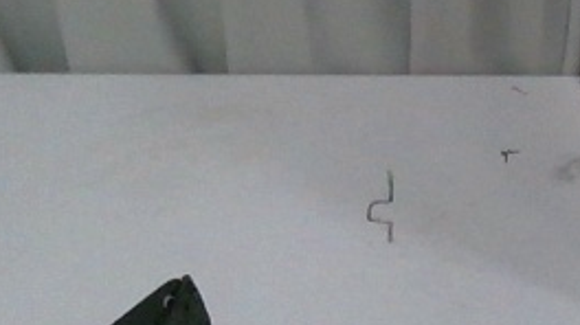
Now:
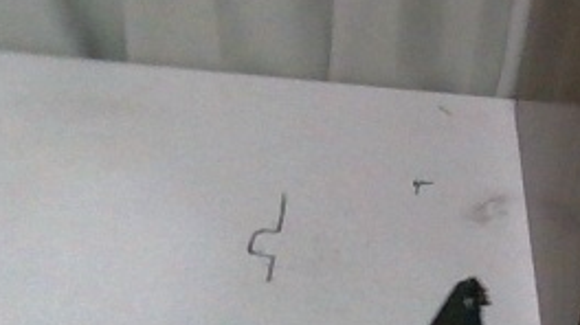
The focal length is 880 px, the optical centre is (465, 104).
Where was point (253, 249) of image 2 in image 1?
[372, 217]
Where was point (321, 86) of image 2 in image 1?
[406, 79]
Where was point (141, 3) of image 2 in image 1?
[241, 18]
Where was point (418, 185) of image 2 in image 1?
[506, 154]
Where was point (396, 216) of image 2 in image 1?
[491, 181]
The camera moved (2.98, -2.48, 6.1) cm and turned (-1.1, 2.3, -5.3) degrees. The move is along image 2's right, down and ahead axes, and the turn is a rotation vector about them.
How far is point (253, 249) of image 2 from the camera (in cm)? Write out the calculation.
In image 1: (372, 217)
Lens distortion: small
With the camera's turn undone = (372, 217) rotated by (1.1, -2.3, 5.3) degrees = (327, 190)
Parallax in x = 327 - 253 = 74 px
Pixels from centre = 327 - 465 = -138 px
Depth = (focal length * move right - pixels from centre * move ahead) / parallax = (880 * 2.98 - (-138) * 6.1) / 74 = (2622.4 - (-841.8)) / 74 = 3464.2 / 74 = 46.8 cm
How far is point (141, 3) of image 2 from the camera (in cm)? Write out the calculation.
In image 1: (241, 18)
Lens distortion: small
With the camera's turn undone = (241, 18) rotated by (1.1, -2.3, 5.3) degrees = (212, -22)
Parallax in x = 212 - 141 = 71 px
Pixels from centre = 212 - 465 = -253 px
Depth = (focal length * move right - pixels from centre * move ahead) / parallax = (880 * 2.98 - (-253) * 6.1) / 71 = (2622.4 - (-1543.3)) / 71 = 4165.7 / 71 = 58.7 cm
